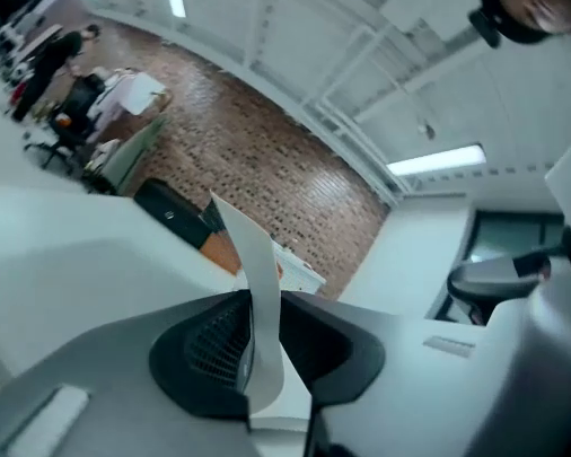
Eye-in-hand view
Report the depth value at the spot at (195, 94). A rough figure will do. Approximately 170 cm.
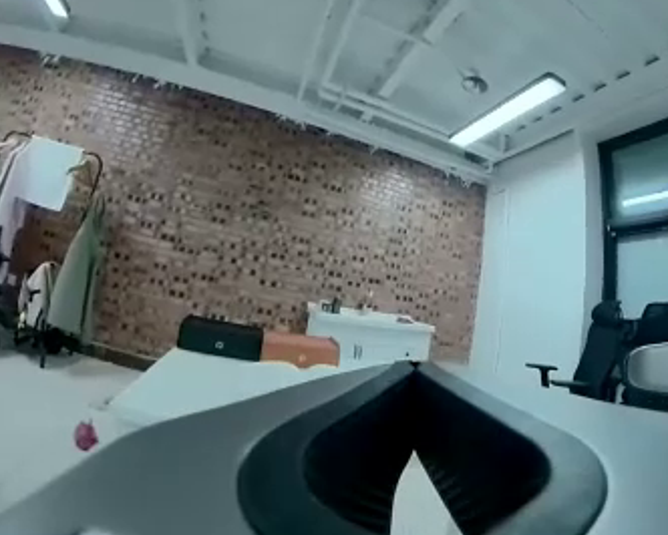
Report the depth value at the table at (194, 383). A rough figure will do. Approximately 66 cm.
